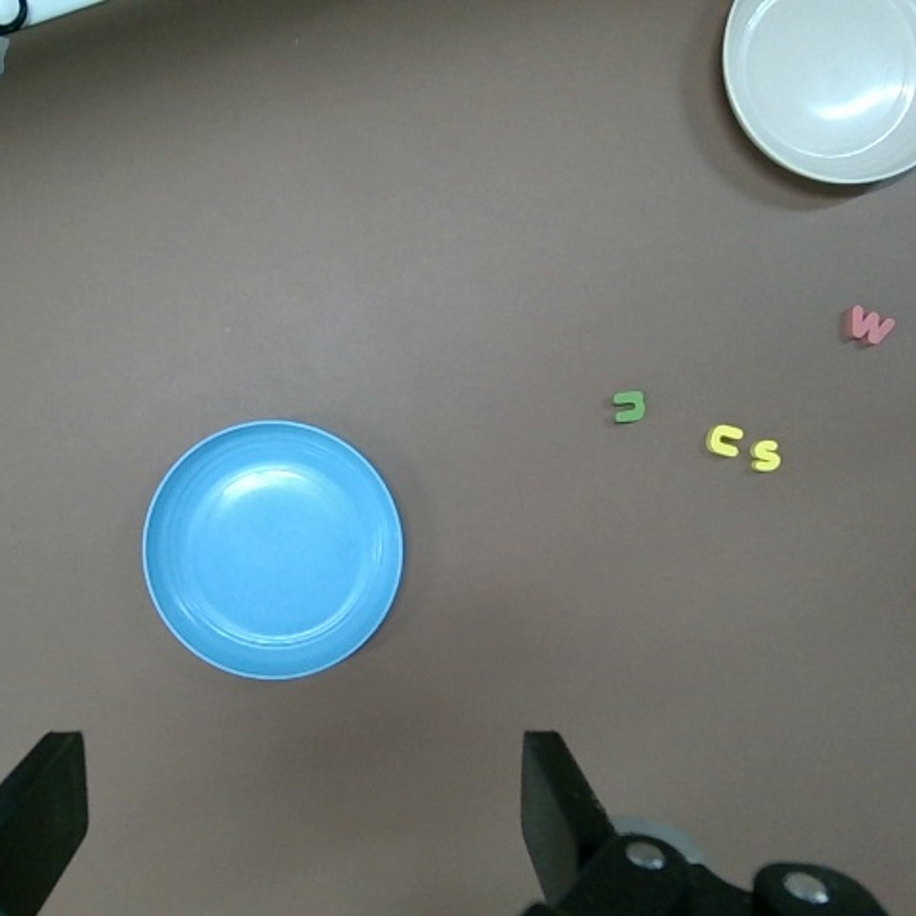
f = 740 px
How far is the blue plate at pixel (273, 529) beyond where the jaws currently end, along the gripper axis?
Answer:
That'd be 41.5cm.
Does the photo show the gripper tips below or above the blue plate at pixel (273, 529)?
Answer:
The gripper tips appear below the blue plate at pixel (273, 529) in the photo.
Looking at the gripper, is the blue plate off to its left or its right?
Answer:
Hmm, left.
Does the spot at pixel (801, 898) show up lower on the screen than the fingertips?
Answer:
Yes.
